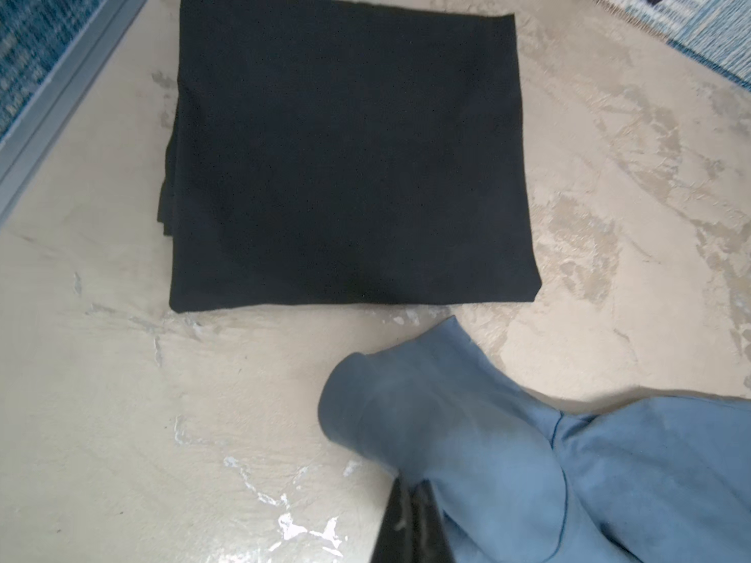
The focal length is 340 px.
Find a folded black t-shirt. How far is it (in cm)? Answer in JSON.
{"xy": [348, 159], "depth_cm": 24.3}
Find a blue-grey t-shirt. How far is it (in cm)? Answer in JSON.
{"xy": [682, 503], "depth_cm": 25.2}
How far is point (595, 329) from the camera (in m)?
0.291
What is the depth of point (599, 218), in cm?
31.2
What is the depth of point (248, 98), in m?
0.237
